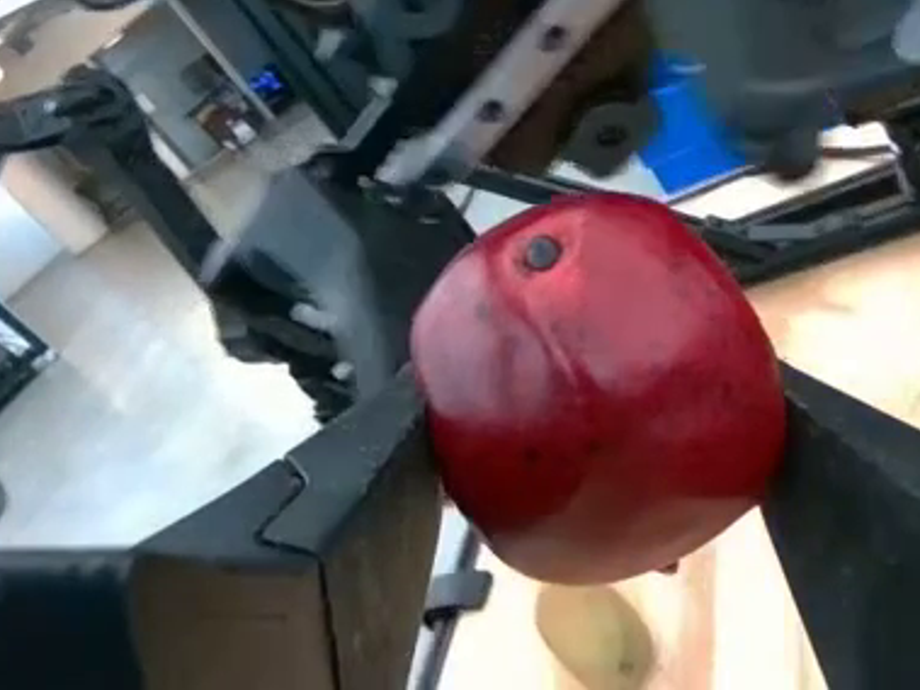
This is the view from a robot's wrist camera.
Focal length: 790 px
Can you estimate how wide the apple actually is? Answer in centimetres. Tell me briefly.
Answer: 4.0 cm
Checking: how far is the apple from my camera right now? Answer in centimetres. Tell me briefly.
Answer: 7.9 cm, roughly.
